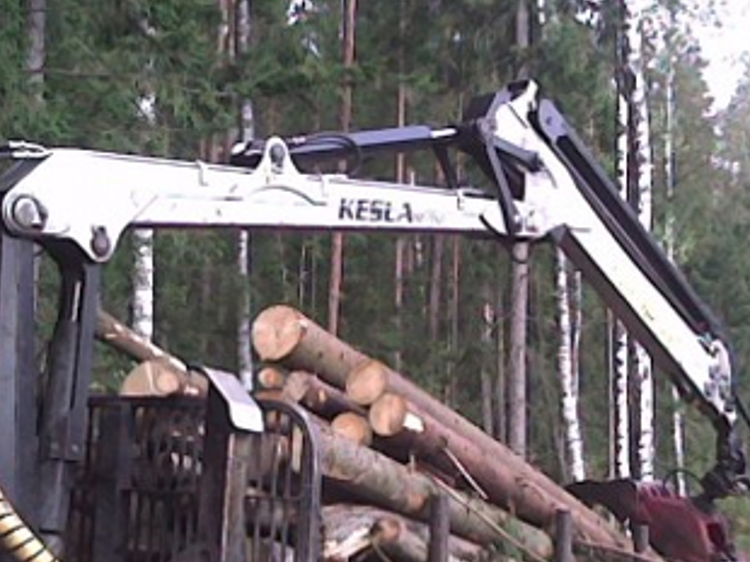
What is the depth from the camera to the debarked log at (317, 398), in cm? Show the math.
Edges: (287, 373), (361, 414)
Physical size across the view: about 38.9 cm
Apparent size = sqrt((361 - 287)^2 + (414 - 373)^2) = 85 px
Focal length: about 1600 px
Distance from the camera = focal length * physical size / apparent size = 1600 * 38.9 / 85 = 732.2 cm
